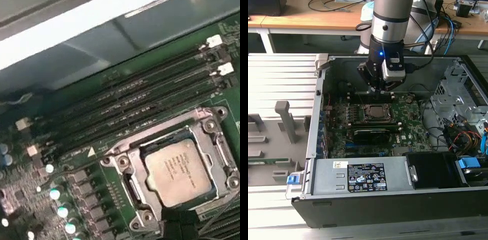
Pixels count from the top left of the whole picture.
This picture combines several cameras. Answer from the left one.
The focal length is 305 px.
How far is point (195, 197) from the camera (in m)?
0.227
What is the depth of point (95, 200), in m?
0.230
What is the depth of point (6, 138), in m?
0.235
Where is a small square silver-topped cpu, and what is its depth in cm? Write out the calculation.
Location: (177, 174)
Opposite edges: (147, 185), (202, 163)
Span in pixels = √((202 − 147)² + (185 − 163)²) = 59 px
Actual span ≈ 4.4 cm
Depth = focal length × actual span ÷ span in pixels = 305 × 4.4 ÷ 59 = 22.7 cm
